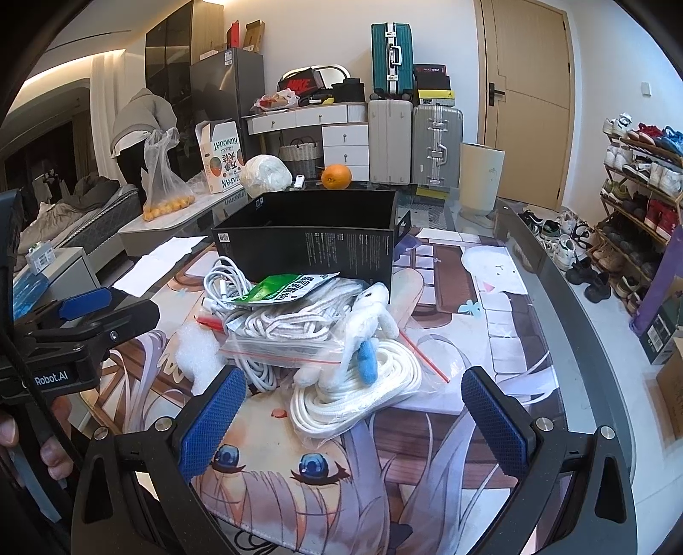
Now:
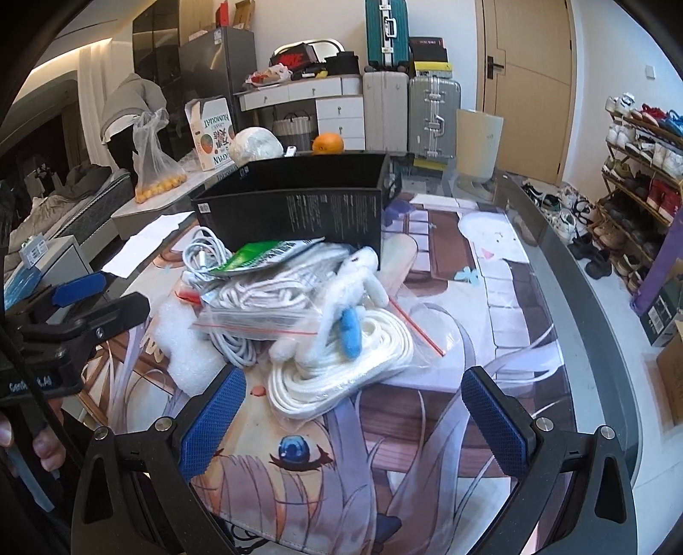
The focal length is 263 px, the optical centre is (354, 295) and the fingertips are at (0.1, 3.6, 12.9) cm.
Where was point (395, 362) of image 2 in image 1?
[405, 388]
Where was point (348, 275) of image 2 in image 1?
[364, 310]
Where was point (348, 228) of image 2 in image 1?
[362, 264]
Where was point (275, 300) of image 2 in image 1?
[301, 332]
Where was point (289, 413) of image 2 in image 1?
[311, 433]
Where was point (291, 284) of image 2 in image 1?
[315, 318]
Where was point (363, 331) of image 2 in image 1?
[378, 361]
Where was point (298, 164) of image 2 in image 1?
[312, 200]
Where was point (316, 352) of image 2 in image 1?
[339, 379]
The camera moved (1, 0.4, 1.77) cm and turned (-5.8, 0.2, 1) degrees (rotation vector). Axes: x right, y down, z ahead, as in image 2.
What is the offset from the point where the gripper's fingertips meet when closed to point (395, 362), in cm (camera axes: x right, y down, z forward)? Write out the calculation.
Match in image 1: (405, 388)
Lens distortion: too large to triangulate
Depth by eye ~ 14.3 cm
Right of the camera = (x - centre x) * depth / focal length = (395 - 354) * 14.3 / 263 = 2.2 cm
Down from the camera = (y - centre y) * depth / focal length = (362 - 295) * 14.3 / 263 = 3.6 cm
Offset = (right, down, depth) - fingertips = (2.2, 3.6, 14.3) - (0.1, 3.6, 12.9) = (2.1, 0.0, 1.4) cm
Between the fingers? maybe
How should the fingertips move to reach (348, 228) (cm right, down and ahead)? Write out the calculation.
Match in image 1: (362, 264)
Lens distortion: small
Without the rotation = (362, 264) rotated by (5.8, -0.2, -1) degrees = (360, 236)
Disparity in x = 360 - 348 = 12 px
Pixels from centre = 360 - 354 = 6 px
Depth = (focal length * move right - pixels from centre * move ahead) / disparity = (263 * 1 - 6 * 1.77) / 12 = (263 - 10.62) / 12 = 252.38 / 12 = 21.0 cm
Right of the camera ~ -0.5 cm
Down from the camera ~ -5.5 cm
Offset = (right, down, depth) - fingertips = (-0.5, -5.5, 21.0) - (0.1, 3.6, 12.9) = (-0.6, -9.1, 8.1) cm
Between the fingers? no
